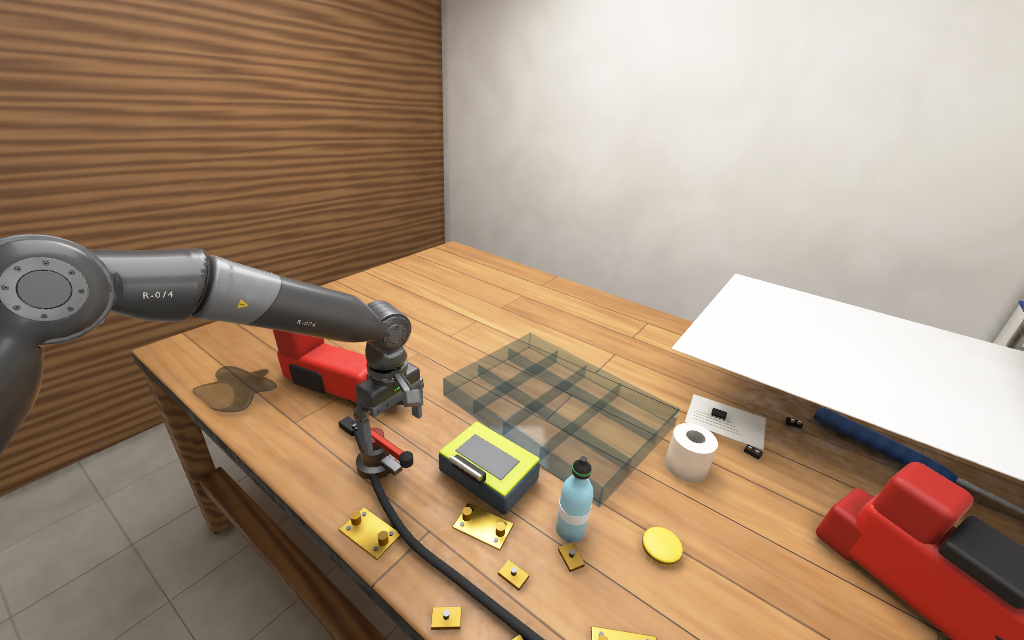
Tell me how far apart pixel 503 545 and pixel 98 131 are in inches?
75.32

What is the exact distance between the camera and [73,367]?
1.726m

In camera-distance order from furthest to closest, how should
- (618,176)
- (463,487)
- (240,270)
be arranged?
(618,176), (463,487), (240,270)

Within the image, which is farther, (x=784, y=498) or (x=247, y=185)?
(x=247, y=185)

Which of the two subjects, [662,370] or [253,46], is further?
[253,46]

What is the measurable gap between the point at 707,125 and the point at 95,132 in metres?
2.299

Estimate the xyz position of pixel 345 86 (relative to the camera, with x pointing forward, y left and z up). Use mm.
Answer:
(2211, 813, 1140)

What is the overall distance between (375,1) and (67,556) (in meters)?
2.556

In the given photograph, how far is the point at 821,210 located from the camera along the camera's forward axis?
1.794 m

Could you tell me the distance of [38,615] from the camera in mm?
1345

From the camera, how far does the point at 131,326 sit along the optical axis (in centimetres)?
183.2

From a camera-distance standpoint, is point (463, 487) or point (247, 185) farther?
point (247, 185)

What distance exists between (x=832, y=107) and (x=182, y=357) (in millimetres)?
2300

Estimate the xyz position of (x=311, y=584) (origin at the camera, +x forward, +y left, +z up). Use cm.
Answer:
(119.5, 52.9, -69.8)

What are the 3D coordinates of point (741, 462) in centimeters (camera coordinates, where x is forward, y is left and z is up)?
(102.6, -52.0, -32.3)

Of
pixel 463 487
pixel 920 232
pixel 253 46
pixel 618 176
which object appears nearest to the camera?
pixel 463 487

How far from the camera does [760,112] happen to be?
70.77 inches

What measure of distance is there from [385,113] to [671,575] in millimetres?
2464

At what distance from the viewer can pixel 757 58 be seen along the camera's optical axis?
1741 mm

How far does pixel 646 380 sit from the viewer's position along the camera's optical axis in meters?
1.280

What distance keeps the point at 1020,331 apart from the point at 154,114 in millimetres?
2928

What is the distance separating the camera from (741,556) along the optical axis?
2.700 feet

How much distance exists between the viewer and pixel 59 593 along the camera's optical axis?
1.401m
